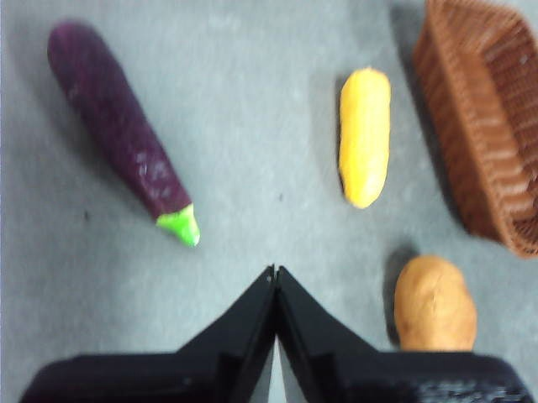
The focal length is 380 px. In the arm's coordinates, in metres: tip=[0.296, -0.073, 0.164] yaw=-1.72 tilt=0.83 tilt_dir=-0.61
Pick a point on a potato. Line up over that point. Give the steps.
Potato: pixel (434, 306)
Going straight down, the gripper lands at: (181, 312)
Gap right in the image ≈ 0.181 m
Gap up in the image ≈ 0.007 m
Image right, in the arm's axes = (cos(yaw), sin(yaw)) = (cos(-1.72), sin(-1.72)) = (-0.149, -0.989)
Image up, in the arm's axes = (-sin(yaw), cos(yaw)) = (0.989, -0.149)
Move = gap right · image right + gap up · image up = 0.181 · (-0.149, -0.989) + 0.007 · (0.989, -0.149) = (-0.020, -0.180) m
Target = tip + move = (0.296, -0.073) + (-0.020, -0.180) = (0.276, -0.253) m
Distance to move = √((-0.020)² + (-0.180)²) = 0.181 m
Already lined up (within 0.02 m)? 0.181 ≥ 0.02, so no
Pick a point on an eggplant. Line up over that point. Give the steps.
Eggplant: pixel (90, 75)
Going straight down, the gripper lands at: (181, 312)
Gap right in the image ≈ -0.077 m
Gap up in the image ≈ 0.138 m
Image right, in the arm's axes = (cos(yaw), sin(yaw)) = (cos(-1.72), sin(-1.72)) = (-0.149, -0.989)
Image up, in the arm's axes = (-sin(yaw), cos(yaw)) = (0.989, -0.149)
Move = gap right · image right + gap up · image up = -0.077 · (-0.149, -0.989) + 0.138 · (0.989, -0.149) = (0.148, 0.056) m
Target = tip + move = (0.296, -0.073) + (0.148, 0.056) = (0.444, -0.017) m
Distance to move = √(0.148² + 0.056²) = 0.158 m
Already lined up (within 0.02 m)? 0.158 ≥ 0.02, so no
